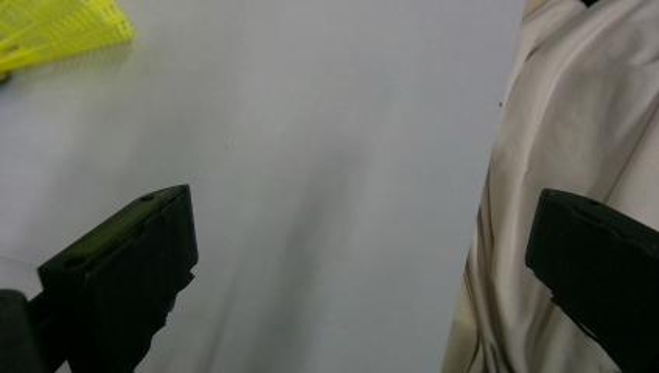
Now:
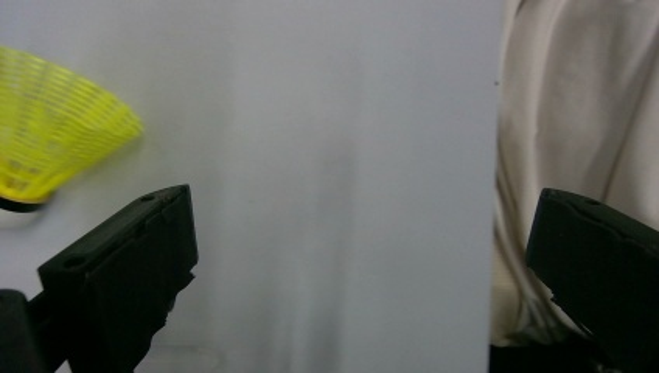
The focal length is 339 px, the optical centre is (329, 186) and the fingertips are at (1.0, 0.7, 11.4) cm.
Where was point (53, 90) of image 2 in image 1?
out of view
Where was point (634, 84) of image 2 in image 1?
[628, 141]
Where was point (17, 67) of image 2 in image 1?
out of view
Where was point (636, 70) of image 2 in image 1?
[631, 128]
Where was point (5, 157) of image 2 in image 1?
out of view
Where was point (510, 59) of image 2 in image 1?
[514, 95]
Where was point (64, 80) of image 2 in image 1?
out of view
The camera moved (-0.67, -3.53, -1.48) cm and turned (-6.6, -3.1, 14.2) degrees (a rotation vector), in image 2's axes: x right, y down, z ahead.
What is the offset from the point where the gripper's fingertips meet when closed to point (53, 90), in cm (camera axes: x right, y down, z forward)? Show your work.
Match in image 1: out of view, so can't triangulate
Depth ≈ 15.2 cm
Right of the camera ≈ -12.5 cm
Down from the camera ≈ -4.4 cm
Offset = (right, down, depth) - fingertips = (-12.5, -4.4, 15.2) - (1.0, 0.7, 11.4) = (-13.5, -5.1, 3.8) cm
Between the fingers? no
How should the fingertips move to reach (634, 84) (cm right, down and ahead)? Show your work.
Match in image 1: (628, 141)
Lens distortion: small
With the camera's turn undone = (628, 141) rotated by (6.6, 3.1, -14.2) degrees = (647, 16)
Parallax in y = 16 - 84 = -68 px
Pixels from centre = 16 - 186 = -170 px
Depth = (focal length × move down - pixels from centre × move ahead) / parallax = (339 × (-3.53) - (-170) × (-1.48)) / (-68) = (-1196.67 - 251.6) / (-68) = -1448.27 / (-68) = 21.3 cm
Right of the camera ≈ 19.4 cm
Down from the camera ≈ -6.5 cm
Offset = (right, down, depth) - fingertips = (19.4, -6.5, 21.3) - (1.0, 0.7, 11.4) = (18.4, -7.2, 9.9) cm
Between the fingers? no
